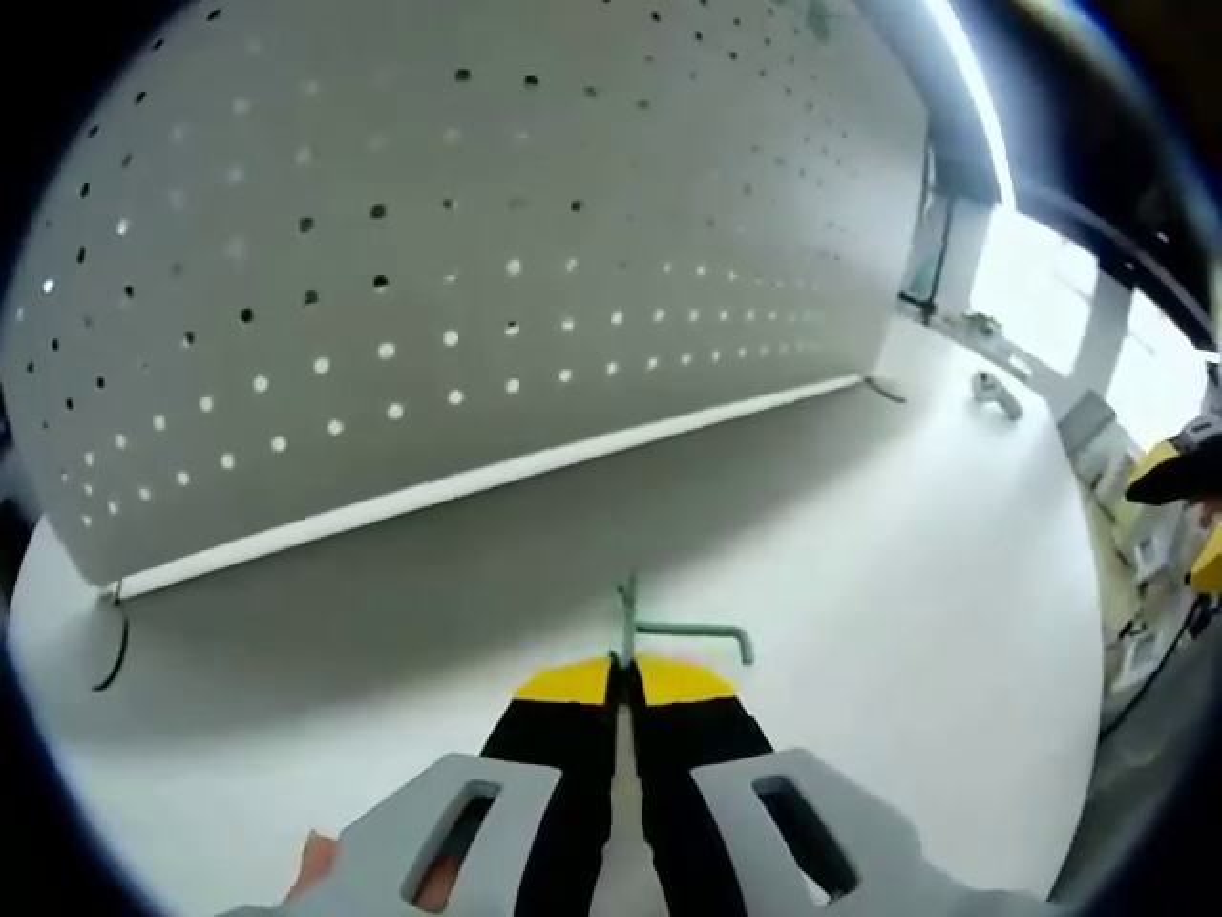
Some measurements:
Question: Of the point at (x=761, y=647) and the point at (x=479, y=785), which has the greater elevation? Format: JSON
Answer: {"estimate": "point at (x=479, y=785)"}

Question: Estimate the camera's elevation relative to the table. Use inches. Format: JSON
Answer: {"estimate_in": 4.9}

